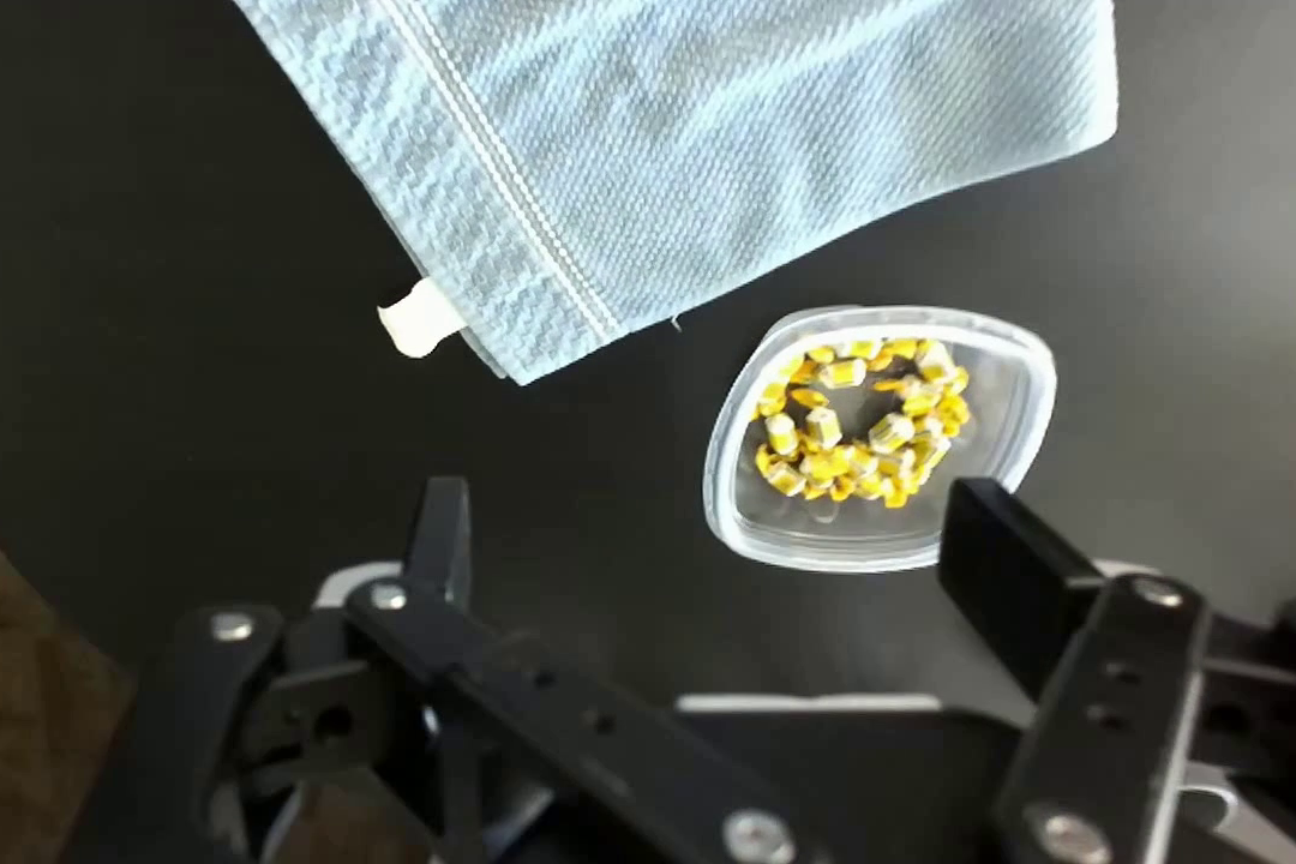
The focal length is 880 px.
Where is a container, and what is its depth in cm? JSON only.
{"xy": [839, 556], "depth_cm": 56.6}
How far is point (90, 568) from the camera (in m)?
0.584
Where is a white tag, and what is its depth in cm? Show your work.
Position in the image: (421, 319)
Edge pixels: (391, 339), (448, 301)
Apparent span = √((448 − 391)² + (339 − 301)²) = 69 px
Actual span ≈ 3.8 cm
Depth = focal length × actual span ÷ apparent span = 880 × 3.8 ÷ 69 = 48.5 cm
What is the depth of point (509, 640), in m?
0.101
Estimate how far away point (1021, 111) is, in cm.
40.6
